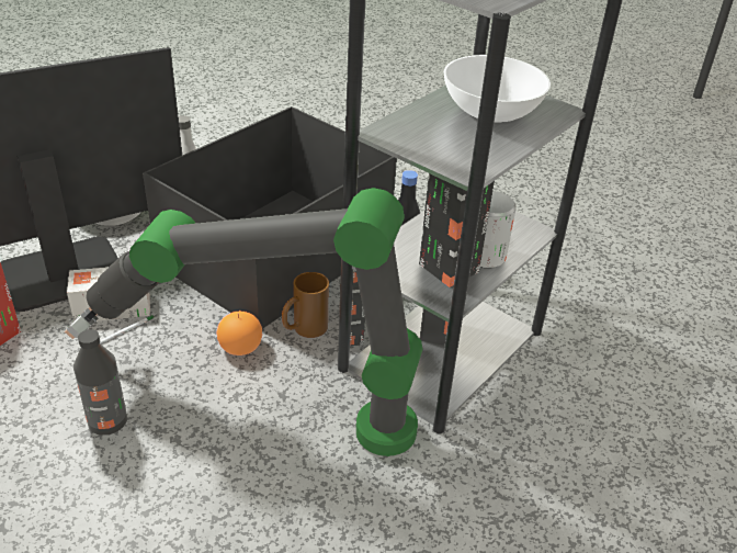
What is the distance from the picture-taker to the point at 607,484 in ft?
4.232

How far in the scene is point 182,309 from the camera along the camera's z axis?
1.578 m

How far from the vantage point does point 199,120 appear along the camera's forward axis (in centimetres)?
217.7

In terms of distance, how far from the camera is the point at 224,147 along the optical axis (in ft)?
5.514

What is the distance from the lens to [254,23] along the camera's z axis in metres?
2.724

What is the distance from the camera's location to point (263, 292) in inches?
58.87

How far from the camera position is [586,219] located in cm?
189.5

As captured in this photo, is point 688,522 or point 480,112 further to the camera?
point 688,522

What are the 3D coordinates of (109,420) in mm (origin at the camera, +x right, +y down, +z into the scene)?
(-415, 231, 1314)

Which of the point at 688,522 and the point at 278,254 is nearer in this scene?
the point at 278,254

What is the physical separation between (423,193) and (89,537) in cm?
109.9

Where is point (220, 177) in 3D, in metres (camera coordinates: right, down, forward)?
(-0.310, -0.209, 1.712)

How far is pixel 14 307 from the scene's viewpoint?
1548 mm

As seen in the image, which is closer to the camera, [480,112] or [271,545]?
[480,112]

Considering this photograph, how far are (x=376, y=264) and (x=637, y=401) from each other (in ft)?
2.102

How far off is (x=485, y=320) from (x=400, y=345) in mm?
423

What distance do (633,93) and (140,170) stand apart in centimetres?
158.0
